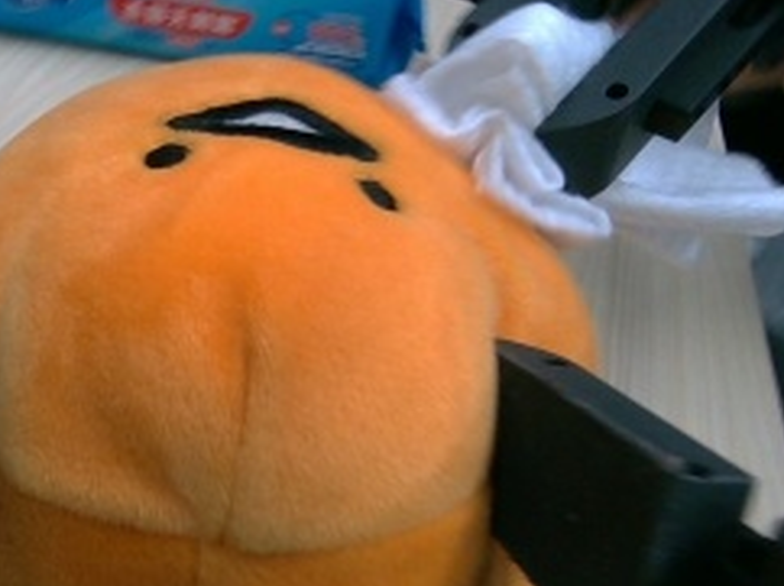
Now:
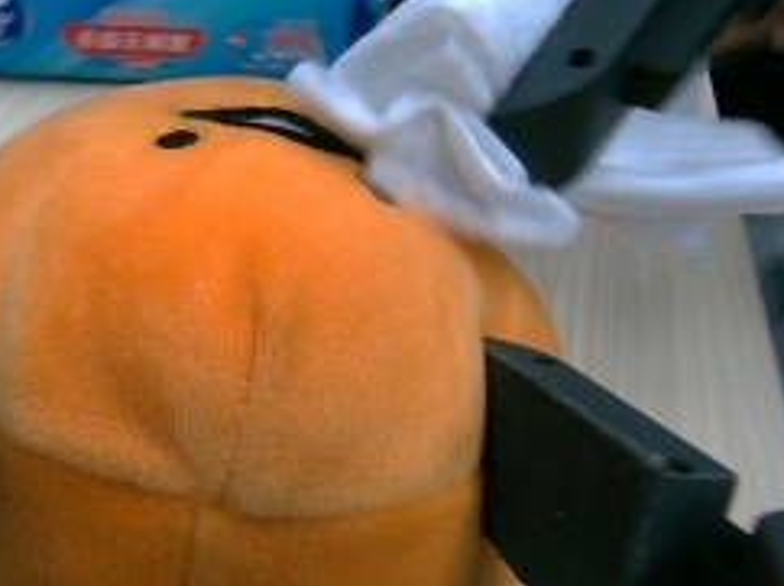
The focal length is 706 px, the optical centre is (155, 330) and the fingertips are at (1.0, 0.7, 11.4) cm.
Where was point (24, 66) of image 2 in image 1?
[67, 30]
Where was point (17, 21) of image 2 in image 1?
out of view
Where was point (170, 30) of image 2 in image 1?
[217, 11]
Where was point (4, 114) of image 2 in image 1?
[45, 74]
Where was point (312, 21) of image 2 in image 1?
[357, 18]
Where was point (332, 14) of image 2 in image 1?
[376, 15]
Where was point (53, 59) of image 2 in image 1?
[97, 27]
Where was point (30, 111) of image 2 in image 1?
[67, 78]
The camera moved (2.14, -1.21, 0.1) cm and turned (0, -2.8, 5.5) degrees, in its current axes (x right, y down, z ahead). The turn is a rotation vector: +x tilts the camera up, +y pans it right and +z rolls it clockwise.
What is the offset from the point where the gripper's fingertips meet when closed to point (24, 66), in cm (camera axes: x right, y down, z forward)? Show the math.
Match in image 1: (67, 30)
Lens distortion: small
With the camera's turn undone = (67, 30) rotated by (0, 2.8, -5.5) degrees = (74, 40)
Shift in x = 74 − 24 = 50 px
Pixels from centre = 74 − 155 = -81 px
Depth = (focal length × move right − pixels from centre × move ahead) ÷ shift = (706 × 2.14 − (-81) × 0.1) ÷ 50 = (1510.84 − (-8.1)) ÷ 50 = 1518.94 ÷ 50 = 30.4 cm
Right of the camera = (x − centre x) × depth ÷ focal length = (24 − 155) × 30.4 ÷ 706 = -5.6 cm
Down from the camera = (y − centre y) × depth ÷ focal length = (66 − 330) × 30.4 ÷ 706 = -11.4 cm
Offset = (right, down, depth) − fingertips = (-5.6, -11.4, 30.4) − (1.0, 0.7, 11.4) = (-6.6, -12.1, 19.0) cm
Between the fingers? no
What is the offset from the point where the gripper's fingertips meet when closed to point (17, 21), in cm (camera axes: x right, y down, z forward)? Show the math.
Match in image 1: out of view, so can't triangulate
Depth ≈ 29.5 cm
Right of the camera = (x − centre x) × depth ÷ focal length = (17 − 155) × 29.5 ÷ 706 = -5.8 cm
Down from the camera = (y − centre y) × depth ÷ focal length = (21 − 330) × 29.5 ÷ 706 = -12.9 cm
Offset = (right, down, depth) − fingertips = (-5.8, -12.9, 29.5) − (1.0, 0.7, 11.4) = (-6.8, -13.6, 18.1) cm
Between the fingers? no
